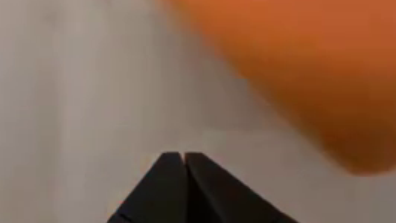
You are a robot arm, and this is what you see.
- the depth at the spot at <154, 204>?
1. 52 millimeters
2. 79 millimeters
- 2
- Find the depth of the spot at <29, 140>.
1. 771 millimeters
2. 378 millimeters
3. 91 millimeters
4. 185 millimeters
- 4
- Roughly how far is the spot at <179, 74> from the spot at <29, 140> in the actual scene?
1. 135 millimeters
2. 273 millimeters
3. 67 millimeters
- 3
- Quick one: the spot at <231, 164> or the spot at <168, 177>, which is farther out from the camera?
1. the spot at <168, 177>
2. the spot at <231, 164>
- 2
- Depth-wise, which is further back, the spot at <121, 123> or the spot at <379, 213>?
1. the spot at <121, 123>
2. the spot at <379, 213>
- 1
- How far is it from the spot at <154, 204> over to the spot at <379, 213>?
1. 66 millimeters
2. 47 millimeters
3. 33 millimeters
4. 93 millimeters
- 4
